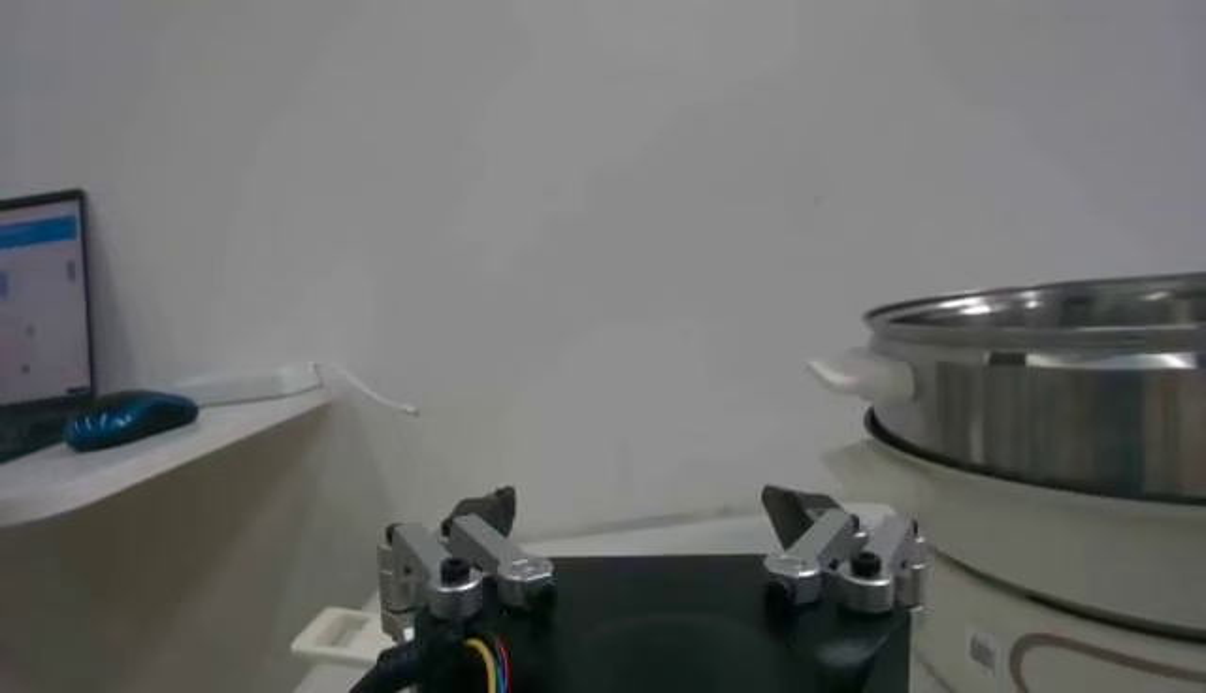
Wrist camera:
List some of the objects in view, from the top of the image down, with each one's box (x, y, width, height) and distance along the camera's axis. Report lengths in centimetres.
1. laptop: [0, 190, 96, 271]; 65.7 cm
2. stainless steel steamer pot: [810, 273, 396, 230]; 25.8 cm
3. white power strip: [168, 362, 154, 45]; 61.2 cm
4. blue computer mouse: [64, 390, 134, 62]; 46.2 cm
5. white electric cooker: [825, 441, 381, 252]; 29.5 cm

